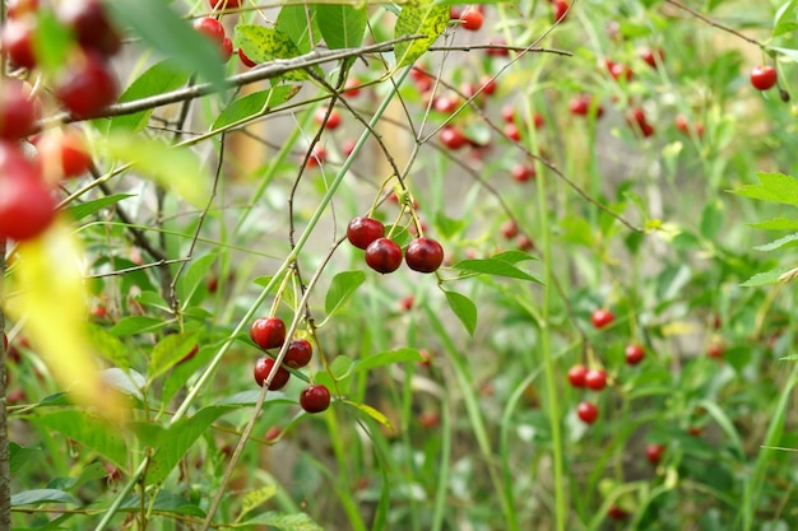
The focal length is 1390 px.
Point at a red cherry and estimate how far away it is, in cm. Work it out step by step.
Location: (87, 87)
Opposite edges: (74, 115), (101, 56)
Size in the image = sqrt((101 - 74)^2 + (115 - 56)^2) = 65 px
Real size: about 1.6 cm
Distance from the camera = focal length * real size / size in the image = 1390 * 1.6 / 65 = 34.2 cm
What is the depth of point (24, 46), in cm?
36.7
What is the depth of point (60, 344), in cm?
32.0
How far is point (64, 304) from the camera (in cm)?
33.4
